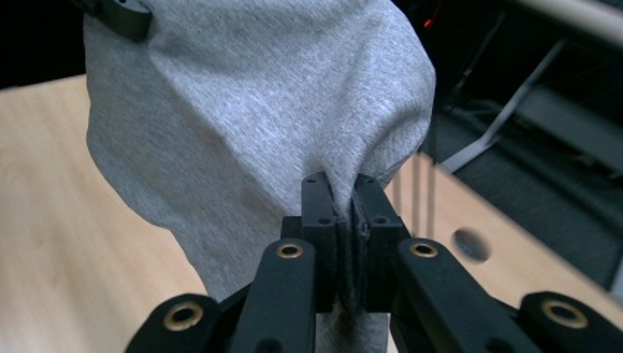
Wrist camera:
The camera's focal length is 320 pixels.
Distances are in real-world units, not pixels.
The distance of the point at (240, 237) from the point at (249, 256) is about 11 millimetres.
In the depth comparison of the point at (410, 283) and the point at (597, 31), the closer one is the point at (410, 283).
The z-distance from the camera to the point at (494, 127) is 1551 millimetres.
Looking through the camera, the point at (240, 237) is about 167 millimetres away.
